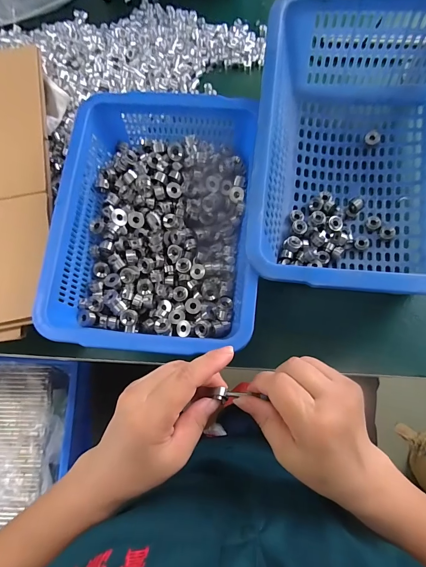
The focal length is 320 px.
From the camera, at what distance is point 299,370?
236 mm

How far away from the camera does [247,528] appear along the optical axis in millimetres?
206

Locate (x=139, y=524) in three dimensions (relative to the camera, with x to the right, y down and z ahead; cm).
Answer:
(-5.5, 18.7, 22.3)

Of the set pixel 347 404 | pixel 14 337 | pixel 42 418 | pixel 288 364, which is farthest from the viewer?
pixel 42 418

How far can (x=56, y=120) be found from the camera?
52.8cm

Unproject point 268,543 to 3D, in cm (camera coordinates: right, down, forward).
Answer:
(3.8, 18.1, 19.2)

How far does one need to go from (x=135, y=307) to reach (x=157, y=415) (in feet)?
0.627

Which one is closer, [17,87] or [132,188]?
[132,188]

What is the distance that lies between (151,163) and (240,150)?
0.115m

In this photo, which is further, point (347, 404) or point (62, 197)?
point (62, 197)

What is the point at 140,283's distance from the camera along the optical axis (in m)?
0.409

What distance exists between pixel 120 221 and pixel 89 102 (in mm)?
143

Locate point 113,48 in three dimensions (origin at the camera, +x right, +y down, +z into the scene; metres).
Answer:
(-0.149, -0.351, 0.573)

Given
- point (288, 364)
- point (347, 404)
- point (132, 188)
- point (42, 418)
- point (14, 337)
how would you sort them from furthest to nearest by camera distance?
point (42, 418) → point (132, 188) → point (14, 337) → point (288, 364) → point (347, 404)

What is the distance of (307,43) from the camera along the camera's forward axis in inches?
18.21

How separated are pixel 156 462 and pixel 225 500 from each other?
0.237 feet

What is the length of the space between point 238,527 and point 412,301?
35.1 centimetres

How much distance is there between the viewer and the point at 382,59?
0.459 m

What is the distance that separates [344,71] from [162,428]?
0.518 m

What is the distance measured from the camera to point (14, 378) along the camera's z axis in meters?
0.745

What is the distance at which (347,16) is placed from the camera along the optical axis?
0.432 m

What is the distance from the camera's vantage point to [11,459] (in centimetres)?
70.6

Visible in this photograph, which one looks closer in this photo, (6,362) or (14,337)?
(14,337)
